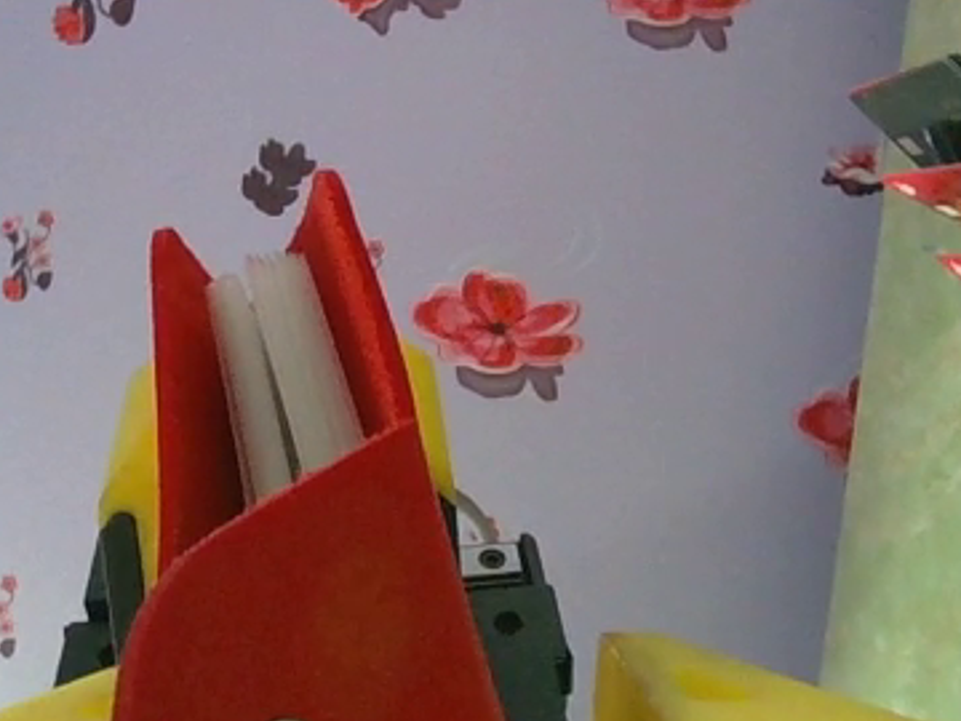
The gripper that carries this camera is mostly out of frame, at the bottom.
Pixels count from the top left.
What is the separation between the fingertips and the red card holder at pixel (313, 607)? [m] Tell me briefly.
0.026m.
